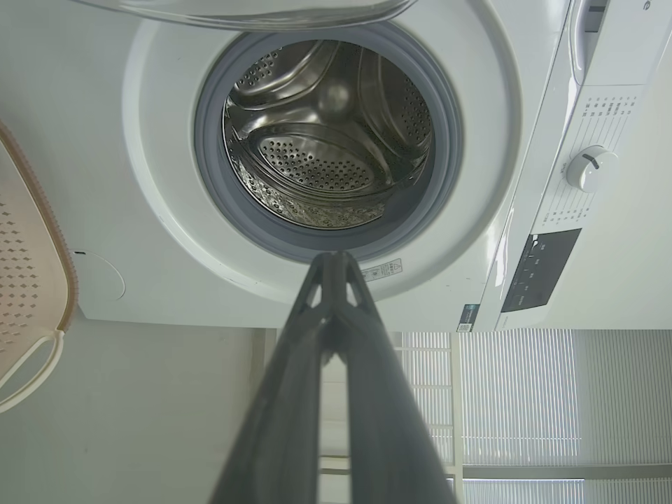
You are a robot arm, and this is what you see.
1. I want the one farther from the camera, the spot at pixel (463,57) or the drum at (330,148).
the drum at (330,148)
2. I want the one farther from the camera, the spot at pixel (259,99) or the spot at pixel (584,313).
the spot at pixel (259,99)
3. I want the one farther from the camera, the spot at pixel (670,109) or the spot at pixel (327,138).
the spot at pixel (327,138)
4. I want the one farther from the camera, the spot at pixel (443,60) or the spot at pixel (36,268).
the spot at pixel (36,268)
